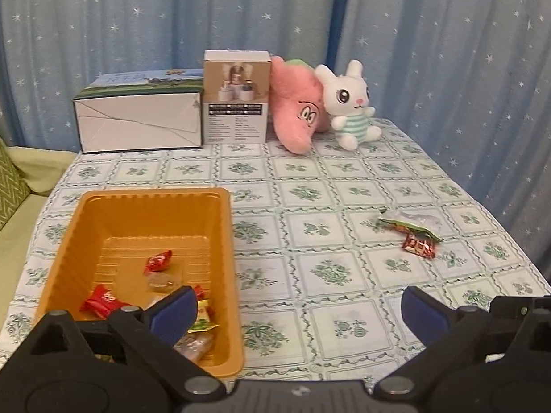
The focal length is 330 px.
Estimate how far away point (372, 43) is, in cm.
79.1
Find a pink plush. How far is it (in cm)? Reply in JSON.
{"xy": [297, 109], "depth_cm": 68.3}
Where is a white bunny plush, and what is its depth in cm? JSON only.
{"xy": [344, 93], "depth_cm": 66.1}
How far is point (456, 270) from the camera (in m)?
0.461
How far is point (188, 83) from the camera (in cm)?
62.3
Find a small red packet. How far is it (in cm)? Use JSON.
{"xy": [101, 302], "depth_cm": 31.3}
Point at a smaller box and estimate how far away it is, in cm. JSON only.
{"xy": [235, 99], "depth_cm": 63.8}
